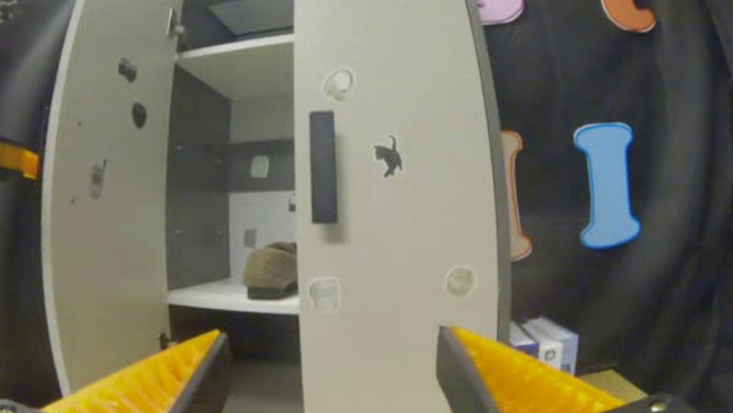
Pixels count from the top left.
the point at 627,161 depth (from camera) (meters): 0.861
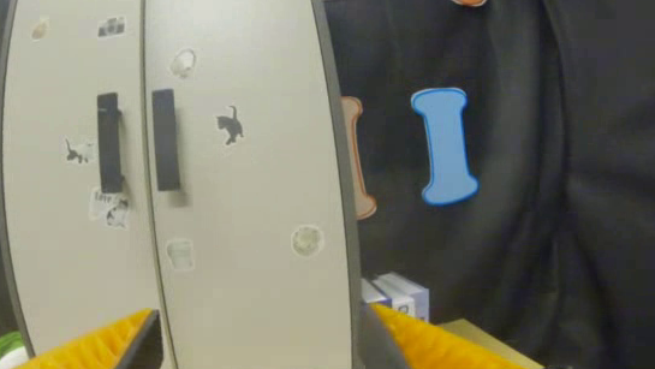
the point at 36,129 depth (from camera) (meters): 0.438
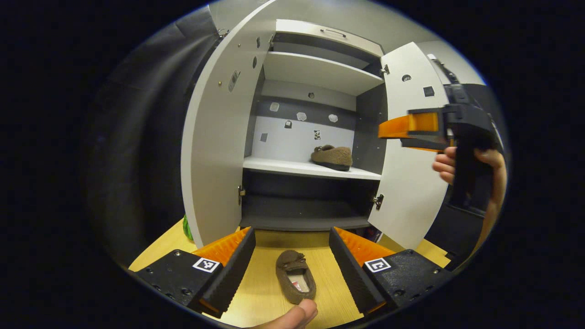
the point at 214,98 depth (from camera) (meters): 0.152
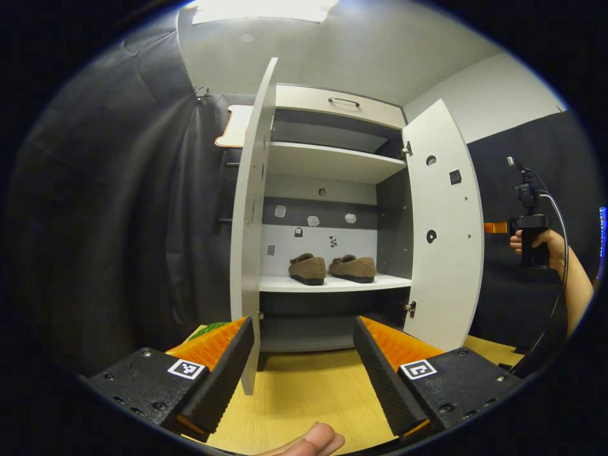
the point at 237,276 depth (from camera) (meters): 0.233
